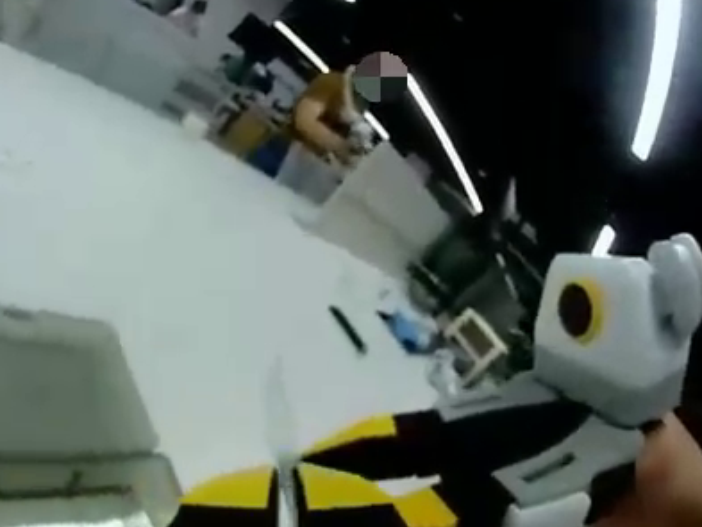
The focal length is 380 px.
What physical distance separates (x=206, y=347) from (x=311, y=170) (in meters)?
1.30

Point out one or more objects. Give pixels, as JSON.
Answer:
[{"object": "person", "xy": [334, 109]}, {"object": "thin clear divider", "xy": [275, 422]}]

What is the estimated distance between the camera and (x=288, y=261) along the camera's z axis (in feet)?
2.59

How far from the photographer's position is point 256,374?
407mm

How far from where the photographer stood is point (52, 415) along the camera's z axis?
162 millimetres

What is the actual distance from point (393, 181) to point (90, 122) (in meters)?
0.95

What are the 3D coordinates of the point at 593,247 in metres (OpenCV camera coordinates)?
(2.875, -0.262, 3.786)

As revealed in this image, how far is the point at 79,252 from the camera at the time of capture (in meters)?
0.32

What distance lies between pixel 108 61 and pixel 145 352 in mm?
981

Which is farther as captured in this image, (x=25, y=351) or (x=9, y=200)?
(x=9, y=200)

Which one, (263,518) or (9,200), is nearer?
(263,518)

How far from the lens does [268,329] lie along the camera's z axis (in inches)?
19.97

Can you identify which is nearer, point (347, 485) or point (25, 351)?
point (347, 485)

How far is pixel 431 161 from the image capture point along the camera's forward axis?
5.05 meters

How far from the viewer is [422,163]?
5037mm

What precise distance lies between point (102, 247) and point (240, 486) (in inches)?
14.68

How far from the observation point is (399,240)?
1.57 m

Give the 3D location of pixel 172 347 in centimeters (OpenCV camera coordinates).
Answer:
(-17.2, 8.0, 33.1)
